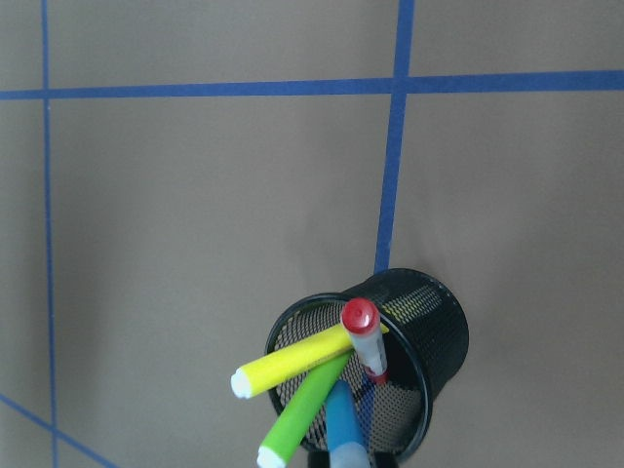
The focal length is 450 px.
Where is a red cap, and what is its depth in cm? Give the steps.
Position in the image: (361, 314)
Edges: (341, 315), (378, 315)
Span in the image = 378 - 341 = 37 px
Actual span ≈ 1.6 cm
Depth = focal length · actual span / span in the image = 450 · 1.6 / 37 = 19.5 cm
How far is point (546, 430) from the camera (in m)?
0.261
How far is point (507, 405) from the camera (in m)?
0.271
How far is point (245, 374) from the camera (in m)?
0.221
